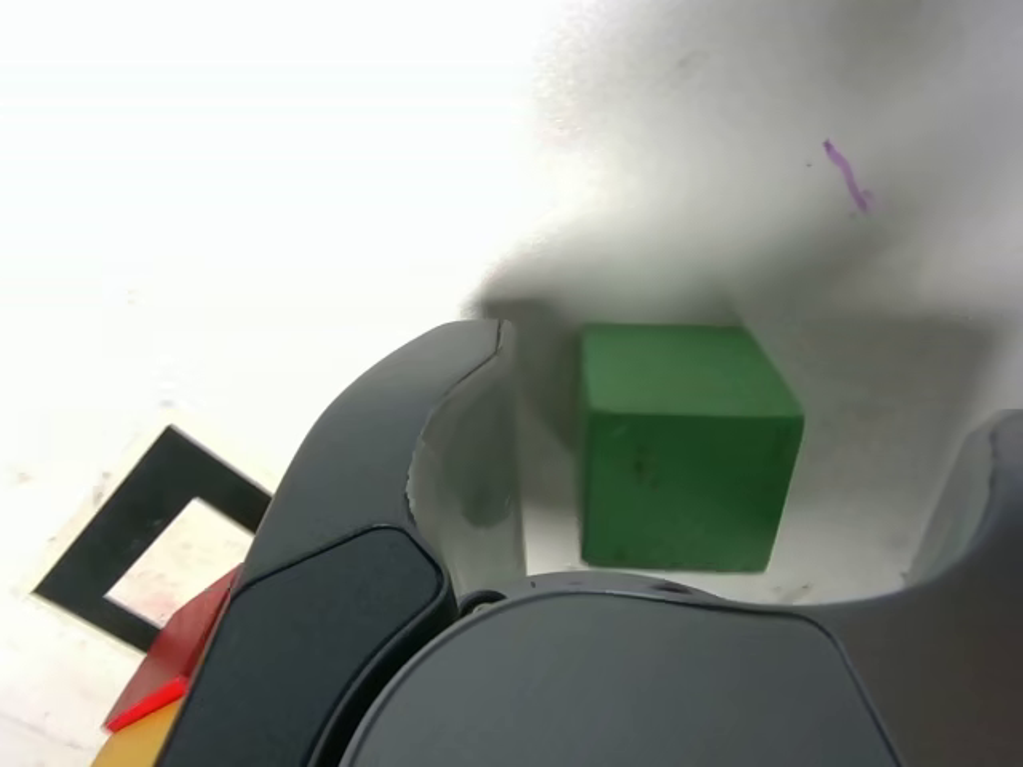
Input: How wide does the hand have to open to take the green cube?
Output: 4.0 centimetres
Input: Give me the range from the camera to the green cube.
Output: 11.4 centimetres
